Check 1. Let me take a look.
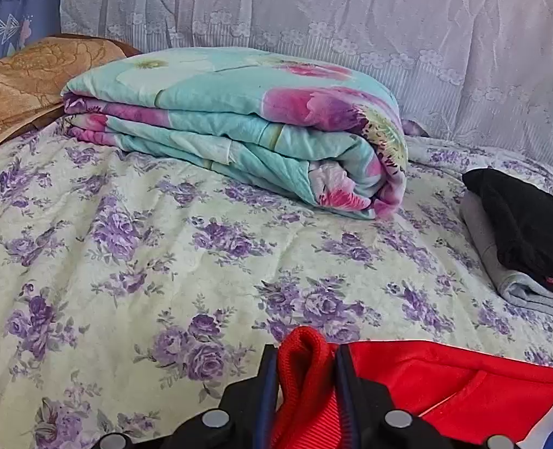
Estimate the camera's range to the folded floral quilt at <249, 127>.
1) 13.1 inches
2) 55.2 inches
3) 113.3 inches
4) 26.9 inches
1) 13.1 inches
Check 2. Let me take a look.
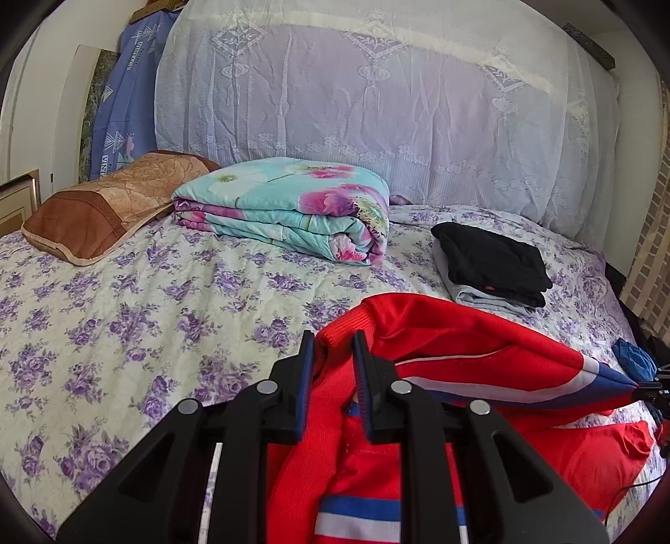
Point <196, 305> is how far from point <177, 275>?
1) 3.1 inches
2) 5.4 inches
1) 3.1 inches
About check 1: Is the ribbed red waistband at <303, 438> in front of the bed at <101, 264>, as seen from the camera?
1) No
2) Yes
2) Yes
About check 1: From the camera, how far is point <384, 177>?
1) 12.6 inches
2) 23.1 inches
1) 12.6 inches
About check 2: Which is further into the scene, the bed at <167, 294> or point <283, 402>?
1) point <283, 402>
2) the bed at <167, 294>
2) the bed at <167, 294>
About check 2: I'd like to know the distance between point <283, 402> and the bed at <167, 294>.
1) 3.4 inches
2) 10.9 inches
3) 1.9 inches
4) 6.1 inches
2) 10.9 inches
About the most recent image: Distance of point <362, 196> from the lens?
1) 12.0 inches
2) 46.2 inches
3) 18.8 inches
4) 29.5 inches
3) 18.8 inches
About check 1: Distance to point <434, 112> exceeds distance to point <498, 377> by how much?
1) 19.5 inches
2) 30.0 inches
1) 19.5 inches
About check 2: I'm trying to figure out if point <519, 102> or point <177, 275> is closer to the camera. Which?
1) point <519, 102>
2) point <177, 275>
2) point <177, 275>
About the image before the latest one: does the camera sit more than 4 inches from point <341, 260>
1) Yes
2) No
1) Yes
